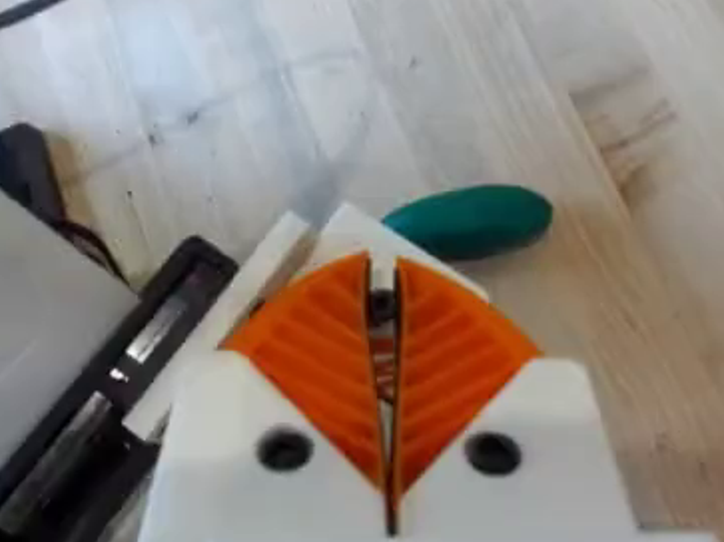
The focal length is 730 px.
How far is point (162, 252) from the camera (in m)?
0.401
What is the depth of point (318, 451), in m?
0.116
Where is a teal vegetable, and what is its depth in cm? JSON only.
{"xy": [473, 222], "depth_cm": 35.3}
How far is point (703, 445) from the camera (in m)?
0.344
